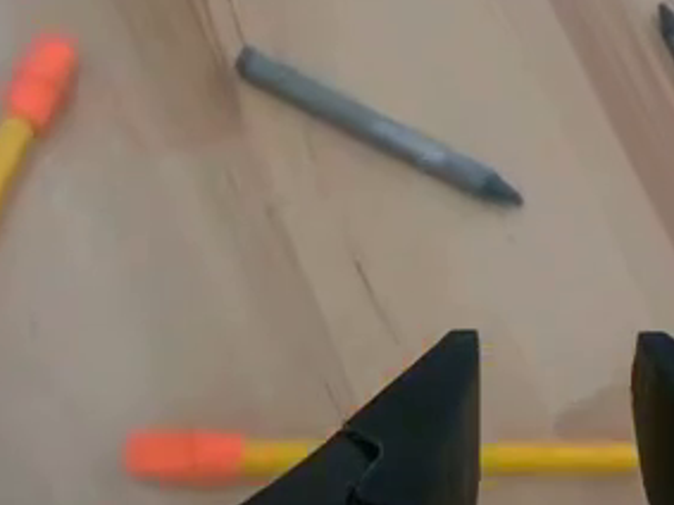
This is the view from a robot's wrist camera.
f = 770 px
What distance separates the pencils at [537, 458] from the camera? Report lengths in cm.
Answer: 19.8 centimetres
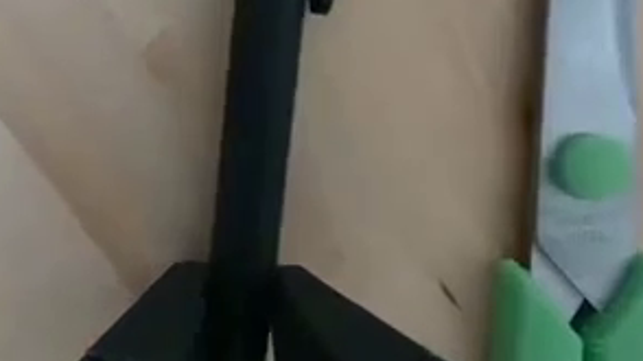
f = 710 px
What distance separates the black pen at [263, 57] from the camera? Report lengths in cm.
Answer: 9.6 centimetres
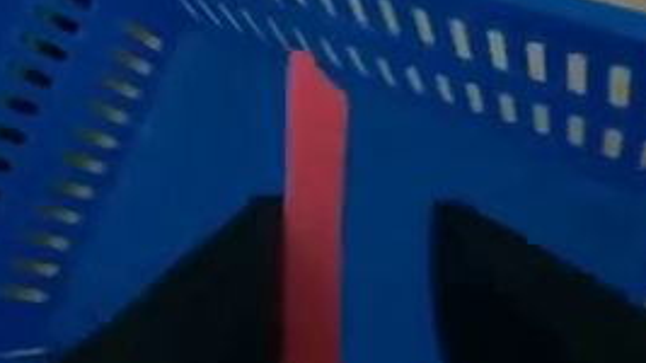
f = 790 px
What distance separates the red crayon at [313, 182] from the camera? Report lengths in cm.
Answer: 10.4 centimetres
